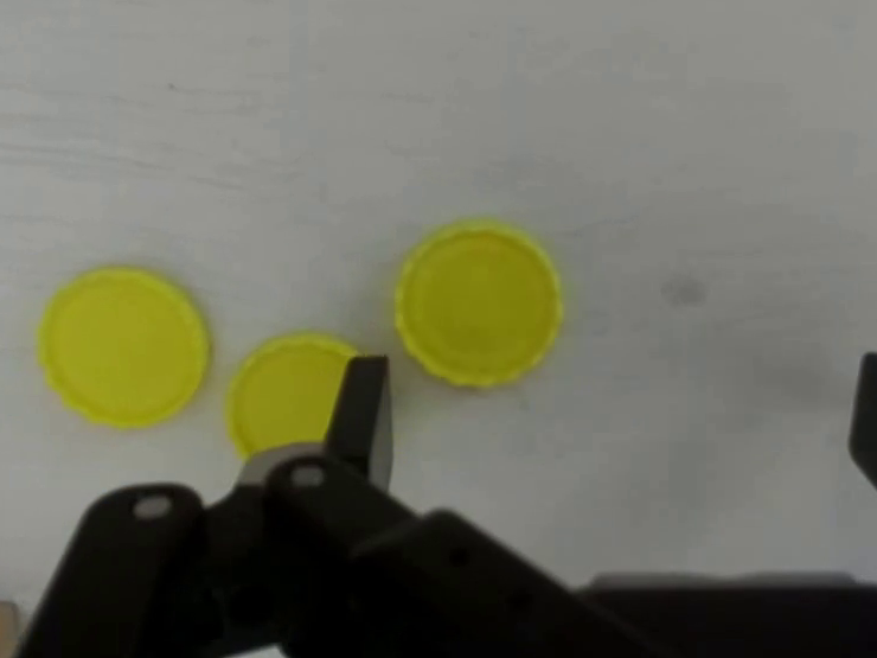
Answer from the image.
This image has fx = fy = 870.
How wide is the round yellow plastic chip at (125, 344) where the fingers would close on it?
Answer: 3cm
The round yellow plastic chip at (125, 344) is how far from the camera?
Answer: 17cm
